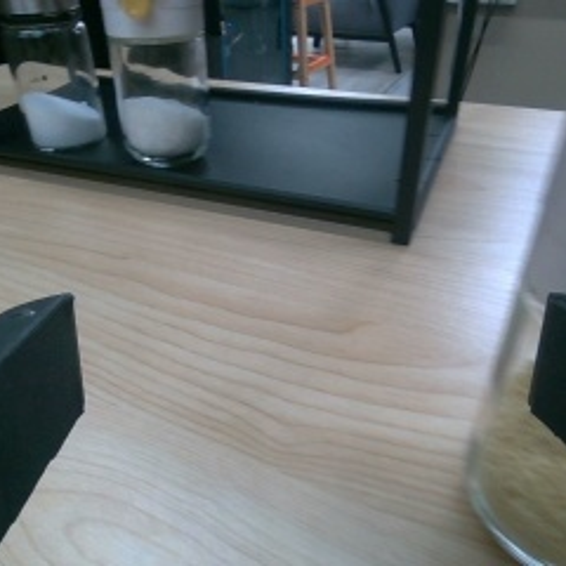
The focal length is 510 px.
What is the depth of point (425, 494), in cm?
15.9
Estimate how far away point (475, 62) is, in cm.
139.4
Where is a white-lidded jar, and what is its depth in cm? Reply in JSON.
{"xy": [154, 29], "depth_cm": 29.0}
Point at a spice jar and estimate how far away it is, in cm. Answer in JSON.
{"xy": [43, 29], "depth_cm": 33.5}
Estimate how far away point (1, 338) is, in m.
0.07
